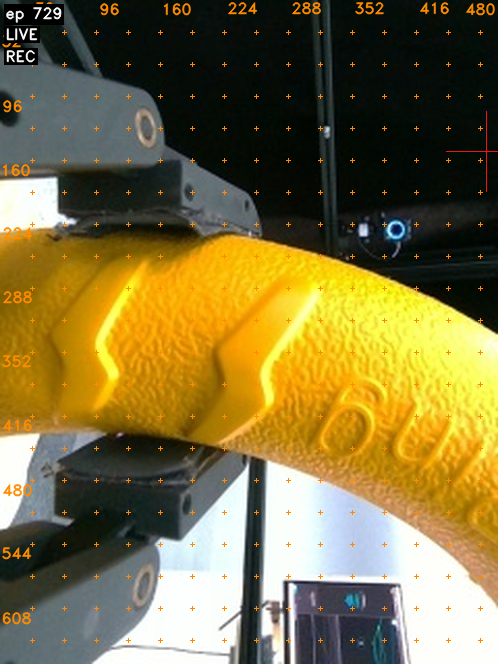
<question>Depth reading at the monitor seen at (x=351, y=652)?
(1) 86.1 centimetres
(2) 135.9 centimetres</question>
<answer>2</answer>
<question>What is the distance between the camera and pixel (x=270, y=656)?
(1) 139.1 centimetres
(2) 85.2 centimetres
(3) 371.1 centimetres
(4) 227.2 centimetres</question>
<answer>1</answer>
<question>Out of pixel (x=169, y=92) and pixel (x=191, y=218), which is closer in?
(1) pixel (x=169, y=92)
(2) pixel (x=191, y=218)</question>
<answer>2</answer>
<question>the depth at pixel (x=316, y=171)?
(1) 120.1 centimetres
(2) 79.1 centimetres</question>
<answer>1</answer>
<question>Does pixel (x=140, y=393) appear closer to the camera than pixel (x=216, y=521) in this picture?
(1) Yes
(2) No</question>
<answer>1</answer>
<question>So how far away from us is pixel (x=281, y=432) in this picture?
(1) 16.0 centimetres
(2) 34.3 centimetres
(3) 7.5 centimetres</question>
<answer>3</answer>
